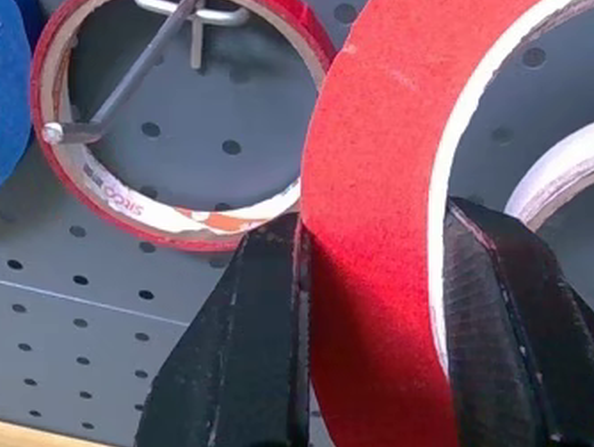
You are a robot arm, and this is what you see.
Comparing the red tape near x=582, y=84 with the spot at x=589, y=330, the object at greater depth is the red tape near x=582, y=84.
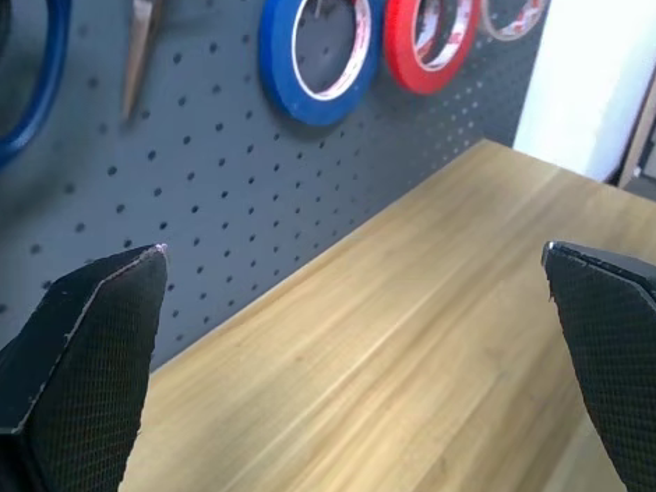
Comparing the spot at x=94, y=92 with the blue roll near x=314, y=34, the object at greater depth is the blue roll near x=314, y=34.
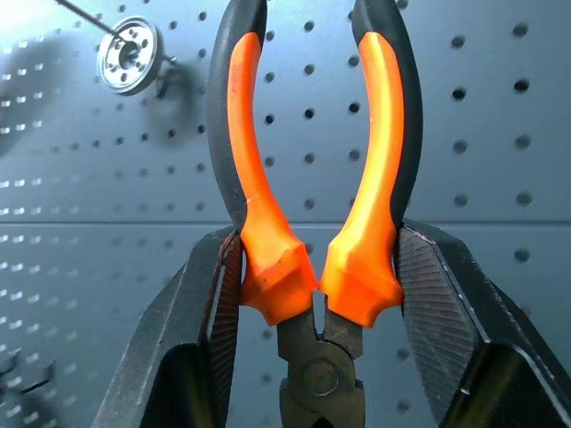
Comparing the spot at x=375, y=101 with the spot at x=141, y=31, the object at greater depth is the spot at x=141, y=31.
